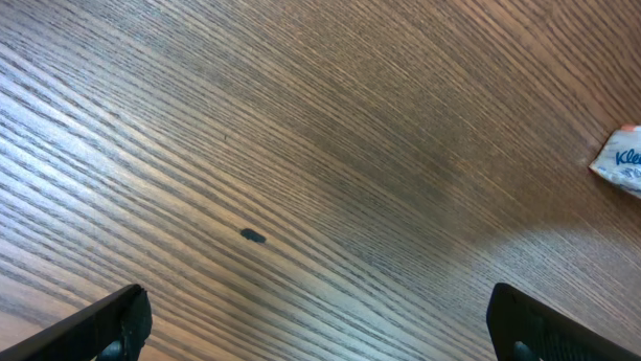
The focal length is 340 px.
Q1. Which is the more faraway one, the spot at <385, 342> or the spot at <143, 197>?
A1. spot at <385, 342>

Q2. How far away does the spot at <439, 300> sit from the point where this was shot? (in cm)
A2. 20.0

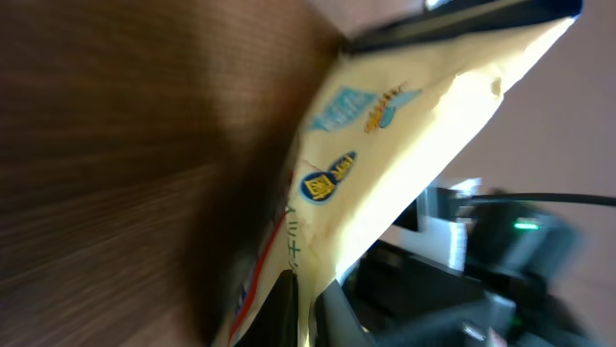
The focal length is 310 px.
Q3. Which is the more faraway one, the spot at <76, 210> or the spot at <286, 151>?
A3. spot at <286, 151>

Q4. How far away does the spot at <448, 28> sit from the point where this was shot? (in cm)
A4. 12.1

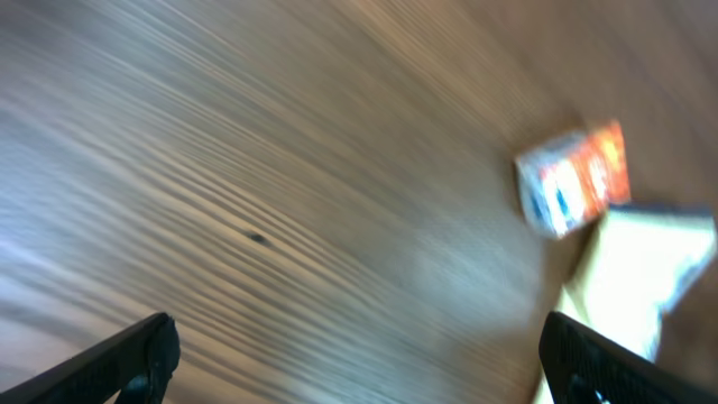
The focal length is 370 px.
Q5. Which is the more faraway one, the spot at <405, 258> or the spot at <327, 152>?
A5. spot at <405, 258>

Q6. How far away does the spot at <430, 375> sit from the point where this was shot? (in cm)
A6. 28.8

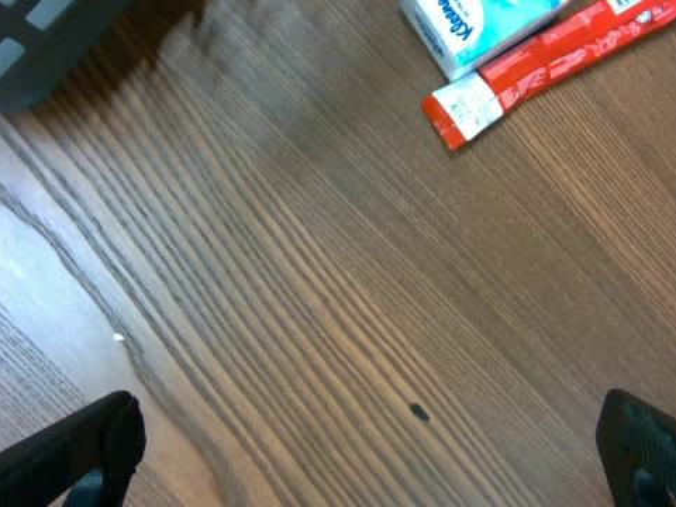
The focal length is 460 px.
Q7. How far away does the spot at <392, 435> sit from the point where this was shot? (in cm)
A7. 24.9

